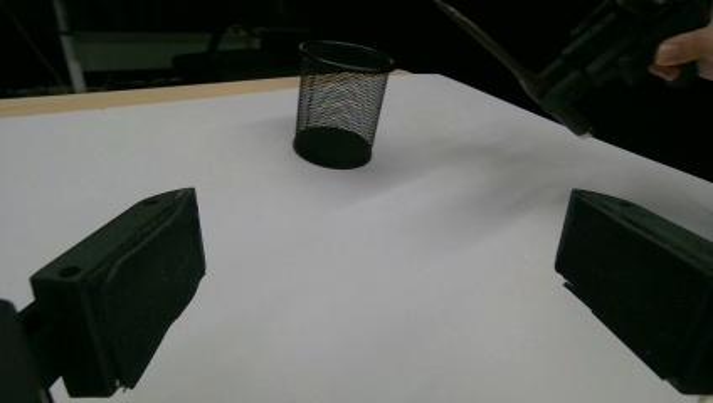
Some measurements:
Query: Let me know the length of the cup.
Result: It measures roughly 5.1 inches.
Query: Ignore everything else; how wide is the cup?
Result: My estimate is 2.9 inches.
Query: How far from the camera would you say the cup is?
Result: The depth is 11.7 inches.
